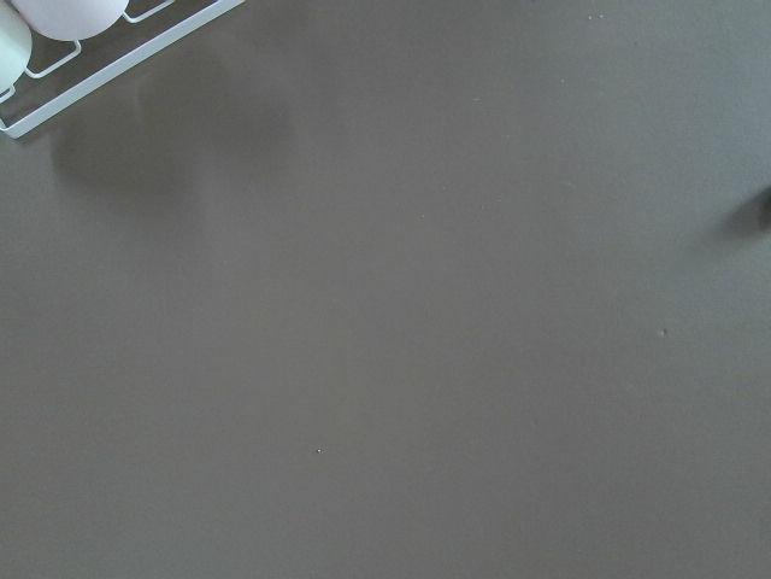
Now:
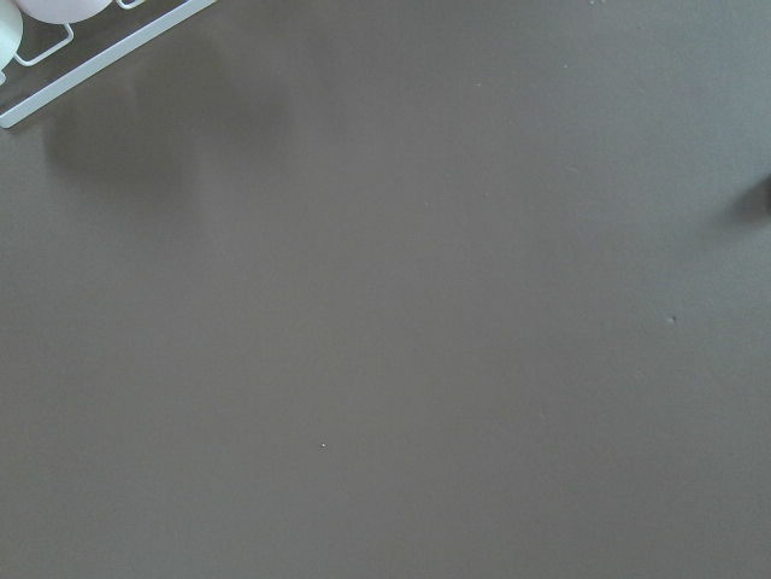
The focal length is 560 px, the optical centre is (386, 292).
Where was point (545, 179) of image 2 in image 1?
[540, 192]
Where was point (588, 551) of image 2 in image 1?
[576, 558]
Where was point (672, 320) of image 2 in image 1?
[664, 332]
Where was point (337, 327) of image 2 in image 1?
[335, 335]
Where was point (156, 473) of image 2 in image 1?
[157, 475]
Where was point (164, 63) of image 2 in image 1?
[169, 75]
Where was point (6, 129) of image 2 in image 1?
[15, 139]
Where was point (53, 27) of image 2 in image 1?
[62, 43]
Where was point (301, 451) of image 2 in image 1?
[298, 456]
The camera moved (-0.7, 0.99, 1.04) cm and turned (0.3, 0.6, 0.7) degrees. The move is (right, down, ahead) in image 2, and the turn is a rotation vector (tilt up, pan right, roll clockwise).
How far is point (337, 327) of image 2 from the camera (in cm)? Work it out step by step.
Match in image 1: (335, 335)
Lens distortion: small
With the camera's turn undone = (335, 335) rotated by (-0.3, -0.6, -0.7) degrees = (330, 339)
Shift in y = 339 − 327 = 12 px
Pixels from centre = 339 − 292 = 47 px
Depth = (focal length × move down − pixels from centre × move ahead) / shift = (560 × 0.99 − 47 × 1.04) / 12 = (554.4 − 48.88) / 12 = 505.52 / 12 = 42.1 cm
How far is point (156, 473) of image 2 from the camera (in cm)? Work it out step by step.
Match in image 1: (157, 475)
Lens distortion: small
With the camera's turn undone = (157, 475) rotated by (-0.3, -0.6, -0.7) degrees = (152, 482)
Shift in y = 482 − 473 = 9 px, too small to triangulate
Depth ≈ 39.5 cm
